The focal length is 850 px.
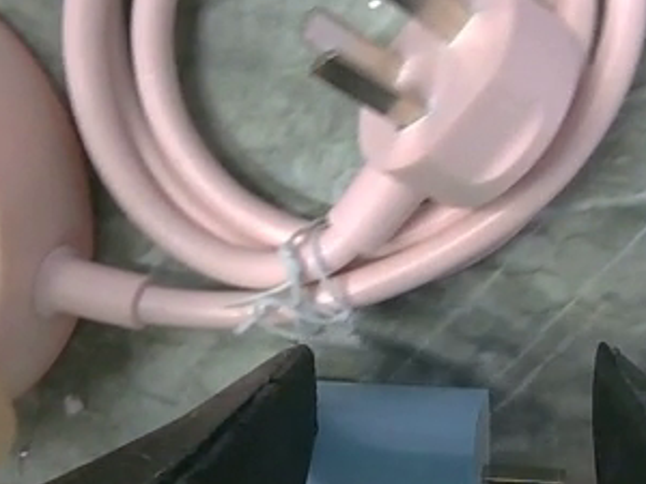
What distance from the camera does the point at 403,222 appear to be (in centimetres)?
14.7

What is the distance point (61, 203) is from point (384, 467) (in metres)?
0.080

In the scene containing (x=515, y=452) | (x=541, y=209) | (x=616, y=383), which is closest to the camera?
(x=616, y=383)

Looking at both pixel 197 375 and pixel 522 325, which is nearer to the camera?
pixel 522 325

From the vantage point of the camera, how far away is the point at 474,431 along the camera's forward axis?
0.146 meters

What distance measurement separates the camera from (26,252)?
0.539ft

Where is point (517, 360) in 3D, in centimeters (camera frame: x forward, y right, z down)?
(16.2, 3.8, 2.3)

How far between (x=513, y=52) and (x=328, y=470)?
0.260ft

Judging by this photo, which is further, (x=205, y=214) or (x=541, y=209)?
(x=205, y=214)

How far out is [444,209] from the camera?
0.148 m

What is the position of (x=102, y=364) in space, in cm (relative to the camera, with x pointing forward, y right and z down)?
(19.0, -4.6, 2.6)

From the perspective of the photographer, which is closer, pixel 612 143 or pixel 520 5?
pixel 520 5

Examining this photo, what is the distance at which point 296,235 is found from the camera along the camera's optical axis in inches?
6.15

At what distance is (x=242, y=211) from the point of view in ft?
0.533

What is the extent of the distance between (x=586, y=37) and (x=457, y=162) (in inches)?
1.28

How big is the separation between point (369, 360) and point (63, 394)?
69mm

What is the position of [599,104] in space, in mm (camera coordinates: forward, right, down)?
(136, 46, -23)

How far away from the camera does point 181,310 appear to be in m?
0.165

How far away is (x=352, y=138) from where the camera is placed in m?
0.164

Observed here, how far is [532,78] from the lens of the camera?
0.402 ft

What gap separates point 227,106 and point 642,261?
8.5 centimetres

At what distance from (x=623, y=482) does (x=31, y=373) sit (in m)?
0.118

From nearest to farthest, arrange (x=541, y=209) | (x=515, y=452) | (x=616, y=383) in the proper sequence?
(x=616, y=383)
(x=541, y=209)
(x=515, y=452)
